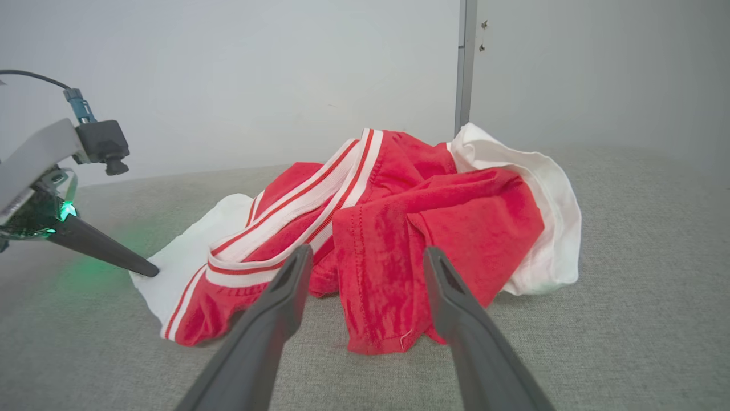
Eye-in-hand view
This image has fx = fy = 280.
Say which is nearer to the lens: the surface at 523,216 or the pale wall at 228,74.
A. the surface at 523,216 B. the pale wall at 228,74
A
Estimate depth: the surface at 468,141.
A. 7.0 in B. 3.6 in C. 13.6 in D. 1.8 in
A
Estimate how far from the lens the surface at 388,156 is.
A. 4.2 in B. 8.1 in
B
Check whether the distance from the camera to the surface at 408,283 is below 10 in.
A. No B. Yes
B
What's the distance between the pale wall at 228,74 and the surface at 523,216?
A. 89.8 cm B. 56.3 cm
B
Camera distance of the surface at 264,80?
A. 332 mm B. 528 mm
B
